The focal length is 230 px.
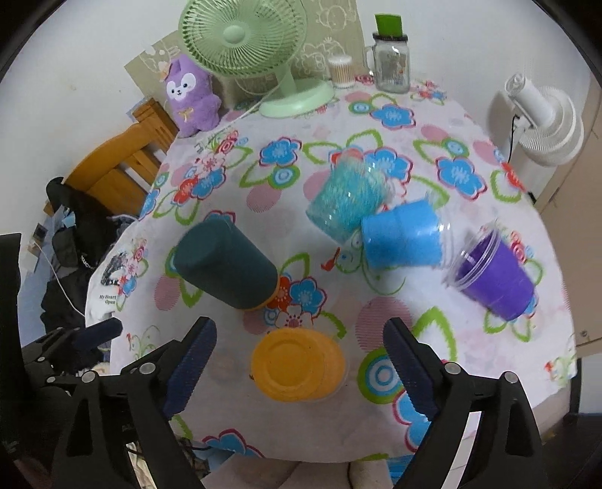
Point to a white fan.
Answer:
(542,120)

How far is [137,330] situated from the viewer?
285 mm

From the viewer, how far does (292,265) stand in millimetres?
265

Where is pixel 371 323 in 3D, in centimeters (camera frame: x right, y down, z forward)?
(7.1, 6.6, 21.6)

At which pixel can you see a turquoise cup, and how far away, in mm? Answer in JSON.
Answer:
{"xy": [348, 199], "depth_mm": 218}

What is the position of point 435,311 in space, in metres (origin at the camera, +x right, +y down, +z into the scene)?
(0.139, 0.055, 0.202)

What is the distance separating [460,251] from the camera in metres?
0.22

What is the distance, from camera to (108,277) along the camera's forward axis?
46.5 cm

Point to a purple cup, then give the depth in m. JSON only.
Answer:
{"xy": [493, 277], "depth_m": 0.144}

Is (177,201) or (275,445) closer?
(275,445)

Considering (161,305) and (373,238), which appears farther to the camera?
(161,305)

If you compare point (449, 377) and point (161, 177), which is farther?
point (161, 177)

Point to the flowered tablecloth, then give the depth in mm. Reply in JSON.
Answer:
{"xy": [470, 350], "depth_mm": 173}

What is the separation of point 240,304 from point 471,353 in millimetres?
246

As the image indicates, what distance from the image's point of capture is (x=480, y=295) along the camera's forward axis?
0.530 ft

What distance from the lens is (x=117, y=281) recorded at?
1.502 ft

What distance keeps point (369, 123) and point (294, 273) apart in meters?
0.29

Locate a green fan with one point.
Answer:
[256,49]

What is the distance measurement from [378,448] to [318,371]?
5.13 inches

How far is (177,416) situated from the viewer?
8.39 inches

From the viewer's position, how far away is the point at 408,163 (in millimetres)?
286

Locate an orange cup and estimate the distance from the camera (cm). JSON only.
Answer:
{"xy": [297, 371], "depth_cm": 13.9}

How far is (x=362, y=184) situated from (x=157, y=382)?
222 mm
